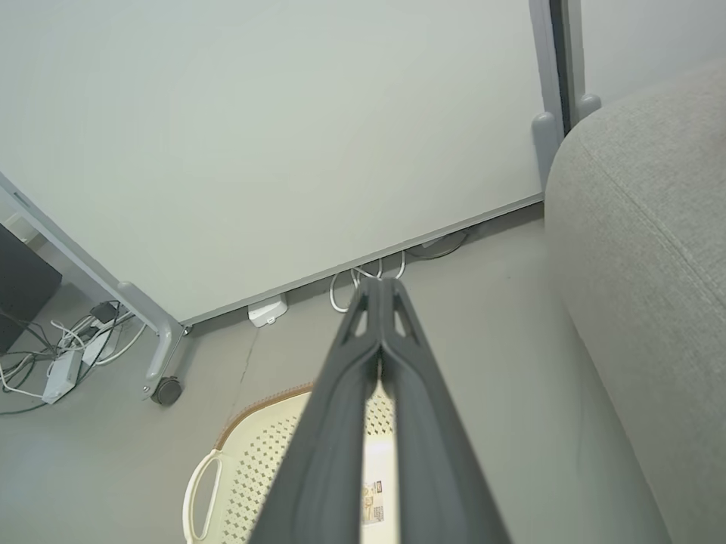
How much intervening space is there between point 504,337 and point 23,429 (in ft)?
4.423

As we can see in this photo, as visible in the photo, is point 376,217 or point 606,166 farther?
point 376,217

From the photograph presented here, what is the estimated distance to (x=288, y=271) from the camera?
854 mm

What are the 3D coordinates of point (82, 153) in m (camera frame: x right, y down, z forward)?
(-0.504, -0.212, 0.667)

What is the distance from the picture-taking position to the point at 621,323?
283 mm

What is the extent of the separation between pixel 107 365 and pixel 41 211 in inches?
22.08

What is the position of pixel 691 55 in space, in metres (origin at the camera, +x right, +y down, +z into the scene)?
(0.545, -0.361, 0.554)

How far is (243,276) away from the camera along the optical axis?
0.861m

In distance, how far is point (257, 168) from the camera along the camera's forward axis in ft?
2.258

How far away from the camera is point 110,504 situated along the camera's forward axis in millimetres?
732

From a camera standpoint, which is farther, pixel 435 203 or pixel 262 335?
pixel 262 335

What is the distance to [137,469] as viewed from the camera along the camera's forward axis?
0.769m

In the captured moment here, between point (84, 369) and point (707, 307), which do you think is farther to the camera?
point (84, 369)

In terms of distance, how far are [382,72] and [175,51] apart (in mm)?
318

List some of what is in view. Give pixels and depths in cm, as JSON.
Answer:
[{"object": "seat", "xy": [718, 250], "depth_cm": 20.7}]

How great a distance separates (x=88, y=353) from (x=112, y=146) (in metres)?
0.842

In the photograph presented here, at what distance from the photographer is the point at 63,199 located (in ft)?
2.384

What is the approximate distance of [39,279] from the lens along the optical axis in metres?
1.812
